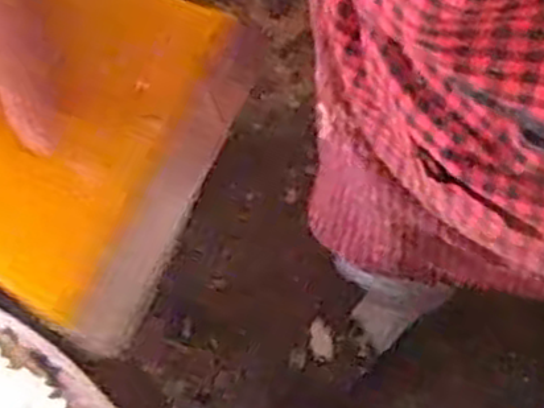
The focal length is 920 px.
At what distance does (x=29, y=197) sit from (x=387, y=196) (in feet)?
0.744

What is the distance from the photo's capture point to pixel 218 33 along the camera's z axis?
55.2cm

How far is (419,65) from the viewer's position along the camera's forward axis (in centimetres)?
34.5

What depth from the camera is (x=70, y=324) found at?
1.710 feet

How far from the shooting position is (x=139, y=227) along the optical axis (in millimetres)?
542

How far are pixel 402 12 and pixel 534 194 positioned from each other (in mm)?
119

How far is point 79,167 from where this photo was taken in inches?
20.66

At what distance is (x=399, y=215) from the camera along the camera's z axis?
2.112 ft

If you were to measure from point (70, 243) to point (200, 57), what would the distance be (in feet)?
0.404

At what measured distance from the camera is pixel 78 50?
0.516 metres

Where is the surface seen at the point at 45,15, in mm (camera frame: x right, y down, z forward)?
(-110, -97, 503)

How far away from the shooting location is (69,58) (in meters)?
0.514

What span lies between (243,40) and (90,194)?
0.123 m

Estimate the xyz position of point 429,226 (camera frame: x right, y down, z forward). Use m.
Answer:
(0.106, 0.015, 0.621)

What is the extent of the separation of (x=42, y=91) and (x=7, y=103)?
18mm

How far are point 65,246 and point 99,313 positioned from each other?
4.0cm

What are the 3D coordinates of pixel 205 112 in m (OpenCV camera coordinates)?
(-0.036, -0.053, 0.557)

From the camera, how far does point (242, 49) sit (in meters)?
0.559
